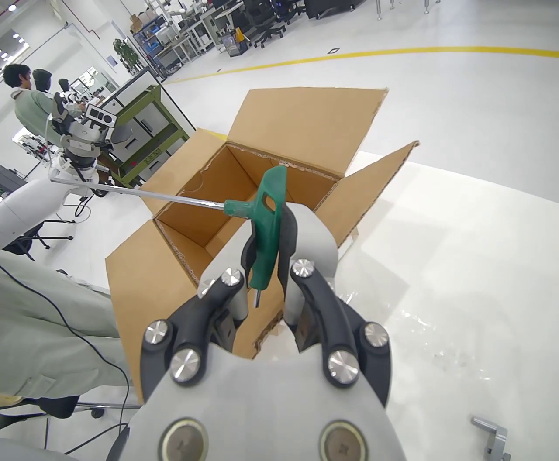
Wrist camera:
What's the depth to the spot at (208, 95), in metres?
3.15 metres
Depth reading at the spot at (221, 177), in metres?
0.49 metres
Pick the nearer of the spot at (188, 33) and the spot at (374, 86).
the spot at (374, 86)
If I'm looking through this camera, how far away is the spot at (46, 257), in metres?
2.32 metres
